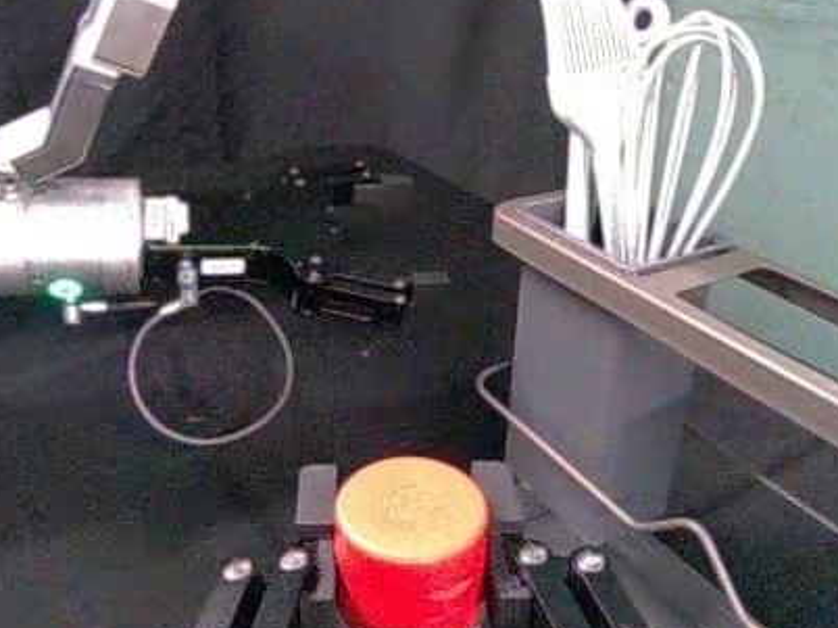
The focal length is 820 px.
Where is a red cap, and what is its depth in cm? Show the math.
Location: (413, 514)
Opposite edges: (336, 554), (484, 554)
Size in pixels = 484 - 336 = 148 px
True size: about 2.4 cm
Depth = focal length * true size / size in pixels = 820 * 2.4 / 148 = 13.3 cm
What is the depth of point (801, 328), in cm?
83.2
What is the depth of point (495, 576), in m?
0.14
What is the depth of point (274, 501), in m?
0.40
